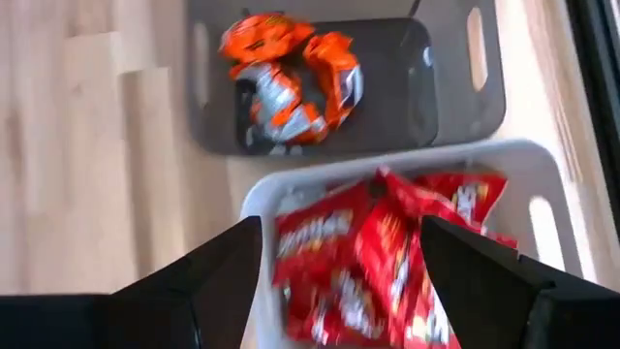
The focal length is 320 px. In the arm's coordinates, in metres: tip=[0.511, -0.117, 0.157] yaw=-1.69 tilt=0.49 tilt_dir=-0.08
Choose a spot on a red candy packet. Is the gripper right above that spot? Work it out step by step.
Red candy packet: pixel (317, 229)
Spot straight below the gripper: (334, 222)
Offset right in the image ≈ -0.012 m
Offset up in the image ≈ -0.004 m
Image right, in the arm's axes = (cos(yaw), sin(yaw)) = (cos(-1.69), sin(-1.69)) = (-0.119, -0.993)
Image up, in the arm's axes = (-sin(yaw), cos(yaw)) = (0.993, -0.119)
Move = offset right * image right + offset up * image up = -0.012 * (-0.119, -0.993) + (-0.004) * (0.993, -0.119) = (-0.003, 0.012) m
New position = tip + move = (0.511, -0.117) + (-0.003, 0.012) = (0.508, -0.105) m
Length of the move = sqrt((-0.003)^2 + 0.012^2) = 0.012 m
Lined up (within 0.02 m)? 0.012 < 0.02, so yes
